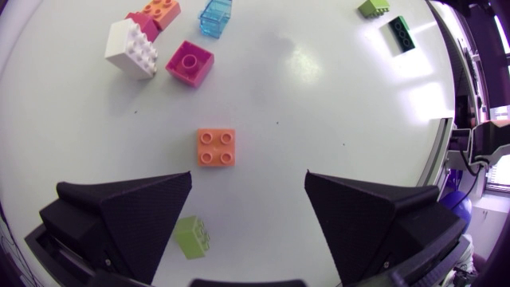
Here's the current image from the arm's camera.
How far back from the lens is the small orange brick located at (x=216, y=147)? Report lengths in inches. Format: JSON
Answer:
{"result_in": 6}
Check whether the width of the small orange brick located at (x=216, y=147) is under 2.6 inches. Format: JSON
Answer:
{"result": true}
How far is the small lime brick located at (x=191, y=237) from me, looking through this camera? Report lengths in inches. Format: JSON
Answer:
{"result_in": 5}
